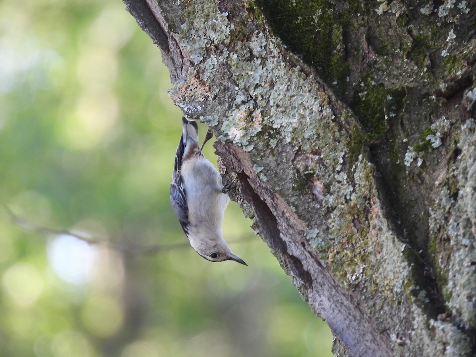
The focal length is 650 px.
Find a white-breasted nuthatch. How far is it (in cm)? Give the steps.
Pixel: (199, 196)
Edges: (181, 118), (214, 261)
Size in the image = sqrt((214 - 181)^2 + (261 - 118)^2) = 147 px
Physical size ≈ 11.8 cm
Depth = focal length * physical size / size in the image = 650 * 11.8 / 147 = 52.2 cm
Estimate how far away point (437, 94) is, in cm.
29.7
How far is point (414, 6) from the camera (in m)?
0.313
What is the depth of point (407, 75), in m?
0.308
